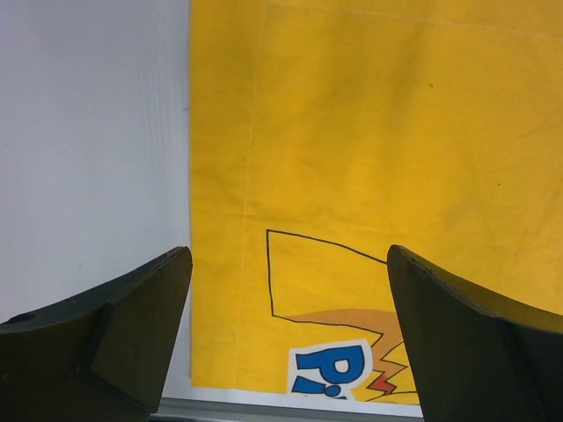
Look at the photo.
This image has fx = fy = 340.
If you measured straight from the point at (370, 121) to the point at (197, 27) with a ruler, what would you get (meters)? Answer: 0.126 metres
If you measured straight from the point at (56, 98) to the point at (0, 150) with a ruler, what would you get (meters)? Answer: 0.064 metres
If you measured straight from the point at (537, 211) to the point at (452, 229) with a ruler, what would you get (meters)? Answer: 0.063 metres
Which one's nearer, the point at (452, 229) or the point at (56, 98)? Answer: the point at (56, 98)
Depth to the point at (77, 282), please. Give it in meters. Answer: 0.299 metres
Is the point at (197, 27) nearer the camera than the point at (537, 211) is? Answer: yes
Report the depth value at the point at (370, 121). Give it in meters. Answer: 0.234 metres
